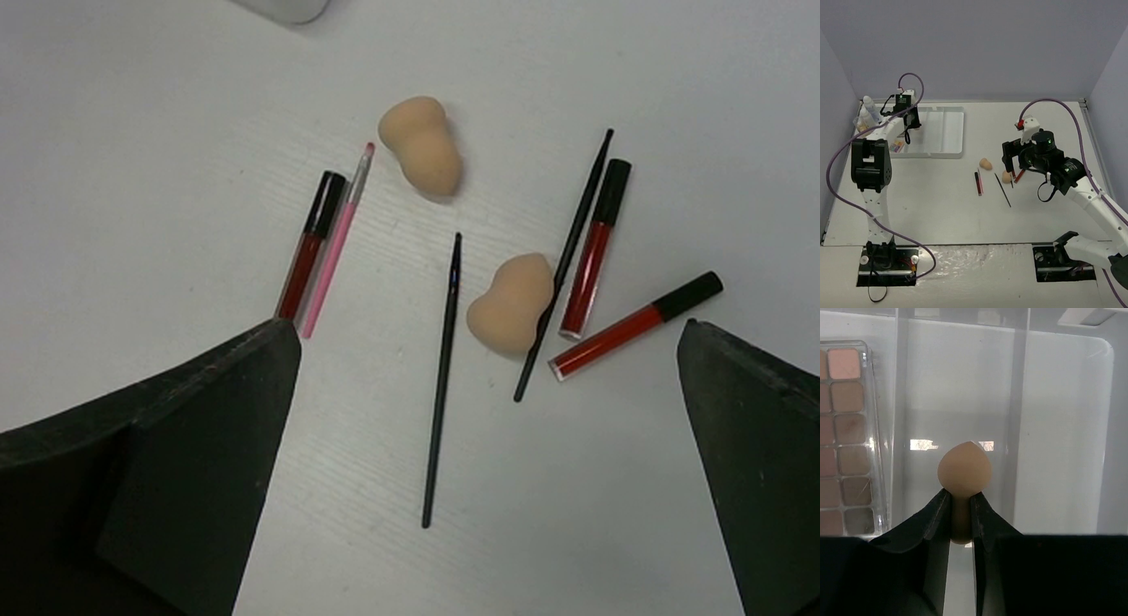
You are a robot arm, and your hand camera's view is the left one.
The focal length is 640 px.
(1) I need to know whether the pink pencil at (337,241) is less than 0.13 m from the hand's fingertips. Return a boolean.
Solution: False
